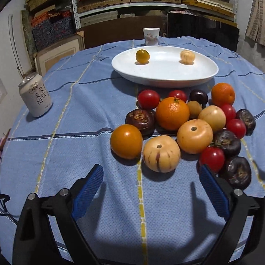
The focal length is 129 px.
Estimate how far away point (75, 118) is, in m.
0.198
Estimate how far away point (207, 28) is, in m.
0.991
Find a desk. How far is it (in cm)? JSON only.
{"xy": [73, 161], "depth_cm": 14.7}
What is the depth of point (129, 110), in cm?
20.5
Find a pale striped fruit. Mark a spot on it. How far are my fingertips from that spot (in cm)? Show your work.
Where the fingertips would meet: pixel (150, 165), depth ~ 13.1 cm
Pale striped fruit: pixel (161, 153), depth ~ 11.9 cm
Forward = object depth - fingertip depth = 11.9 - 13.1 = -1.2 cm
Right of the fingertips ~ 1.1 cm
Down from the fingertips ~ -1.3 cm
Straight-line distance = sqrt(forward**2 + right**2 + down**2) = sqrt((-1.2)**2 + 1.1**2 + (-1.3)**2) = 2.1 cm
